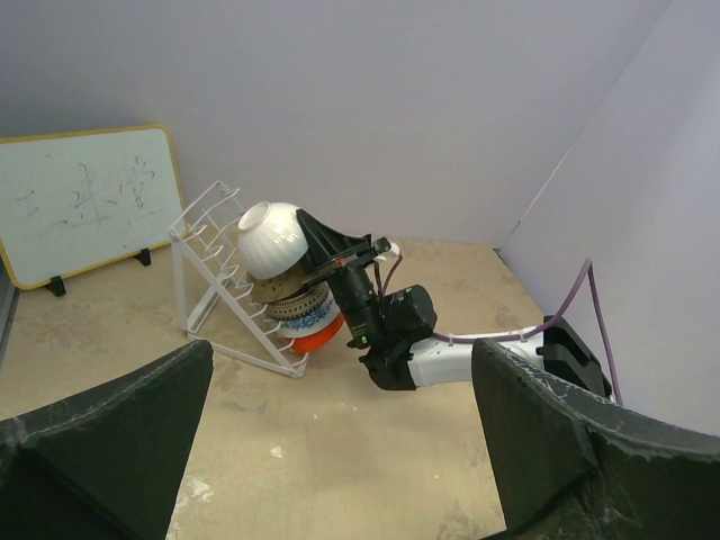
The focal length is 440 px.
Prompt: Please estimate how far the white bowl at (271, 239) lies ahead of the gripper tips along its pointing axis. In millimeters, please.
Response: About 338 millimeters.

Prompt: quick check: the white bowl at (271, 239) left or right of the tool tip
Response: Left.

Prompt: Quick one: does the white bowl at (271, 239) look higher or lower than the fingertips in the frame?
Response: Higher.

